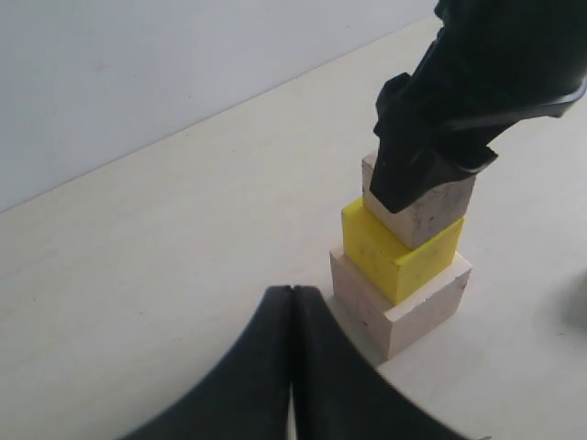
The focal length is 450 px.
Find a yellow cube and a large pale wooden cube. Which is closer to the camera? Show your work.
Yellow cube: at (398, 269), depth ≈ 29.5 cm
Large pale wooden cube: at (394, 325), depth ≈ 33.4 cm
Compare the depths: 29.5 < 33.4
Closer: yellow cube
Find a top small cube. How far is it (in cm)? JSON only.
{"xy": [443, 205], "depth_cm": 27.2}
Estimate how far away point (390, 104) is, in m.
0.206
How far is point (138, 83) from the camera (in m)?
0.533
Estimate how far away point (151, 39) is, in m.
0.507
